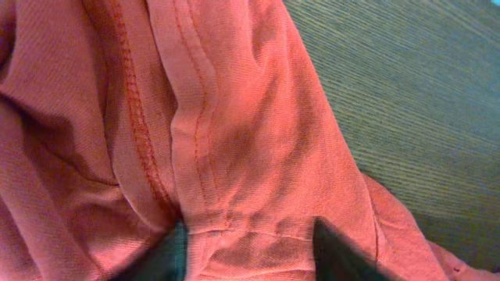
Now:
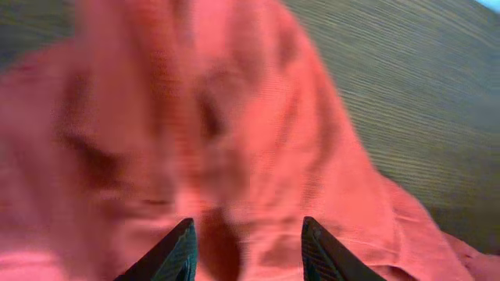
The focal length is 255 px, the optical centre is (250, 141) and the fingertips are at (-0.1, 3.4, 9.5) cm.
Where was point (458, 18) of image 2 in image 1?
[463, 13]
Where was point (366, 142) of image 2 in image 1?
[353, 139]
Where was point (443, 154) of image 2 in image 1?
[438, 159]
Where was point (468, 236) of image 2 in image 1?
[461, 248]
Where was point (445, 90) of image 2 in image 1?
[442, 89]
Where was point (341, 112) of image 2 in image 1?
[324, 100]
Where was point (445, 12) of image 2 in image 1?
[449, 6]
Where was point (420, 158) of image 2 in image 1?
[412, 161]
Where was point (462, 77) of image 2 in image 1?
[462, 76]
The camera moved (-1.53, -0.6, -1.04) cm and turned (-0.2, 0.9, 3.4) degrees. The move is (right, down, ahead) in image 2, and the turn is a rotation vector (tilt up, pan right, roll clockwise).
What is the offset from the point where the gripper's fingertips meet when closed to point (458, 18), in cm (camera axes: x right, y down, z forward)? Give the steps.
Same point in image 1: (463, 13)
Lens distortion: small
Corrected for the turn = (463, 13) rotated by (0.2, -0.9, -3.4) degrees = (449, 1)
Disparity in y = 1 − 18 = -17 px
Pixels from centre = 1 − 141 = -140 px
Depth = (focal length × move down − pixels from centre × move ahead) ÷ disparity = (255 × (-0.6) − (-140) × (-1.04)) ÷ (-17) = (-153 − 145.6) ÷ (-17) = -298.6 ÷ (-17) = 17.6 cm
Right of the camera ≈ 14.6 cm
Down from the camera ≈ -8.6 cm
Offset = (right, down, depth) − fingertips = (14.6, -8.6, 17.6) − (-0.1, 3.4, 9.5) = (14.7, -12.0, 8.1) cm
Is that point where the fingertips would close? no
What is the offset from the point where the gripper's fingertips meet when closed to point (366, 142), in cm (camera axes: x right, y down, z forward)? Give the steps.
Same point in image 1: (353, 139)
Lens distortion: small
Corrected for the turn = (353, 139) rotated by (0.2, -0.9, -3.4) degrees = (348, 132)
Disparity in x = 348 − 366 = -18 px
Pixels from centre = 348 − 250 = 98 px
Depth = (focal length × move right − pixels from centre × move ahead) ÷ disparity = (255 × (-1.53) − 98 × (-1.04)) ÷ (-18) = (-390.15 − (-101.92)) ÷ (-18) = -288.23 ÷ (-18) = 16.0 cm
Right of the camera = (x − centre x) × depth ÷ focal length = (366 − 250) × 16.0 ÷ 255 = 7.3 cm
Down from the camera = (y − centre y) × depth ÷ focal length = (142 − 141) × 16.0 ÷ 255 = 0.1 cm
Offset = (right, down, depth) − fingertips = (7.3, 0.1, 16.0) − (-0.1, 3.4, 9.5) = (7.4, -3.3, 6.5) cm
Is that point where the fingertips would close? no
